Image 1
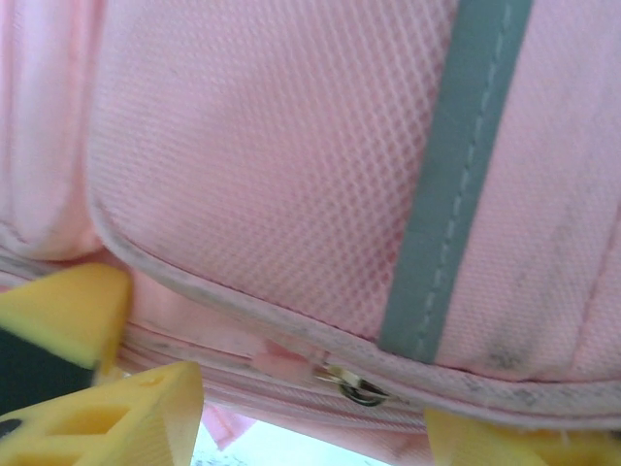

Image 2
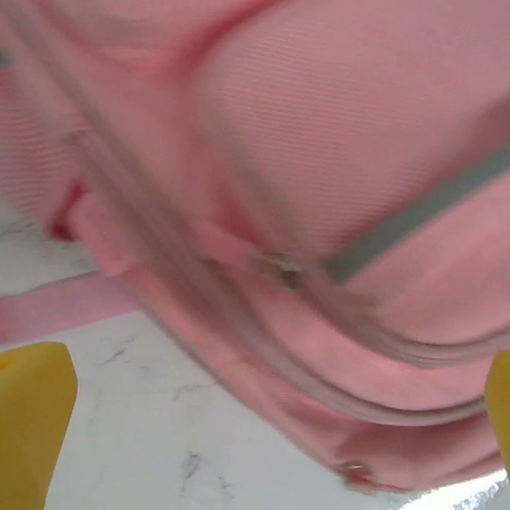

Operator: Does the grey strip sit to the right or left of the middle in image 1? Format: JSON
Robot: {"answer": "right"}
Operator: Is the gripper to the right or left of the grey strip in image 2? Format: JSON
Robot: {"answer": "left"}
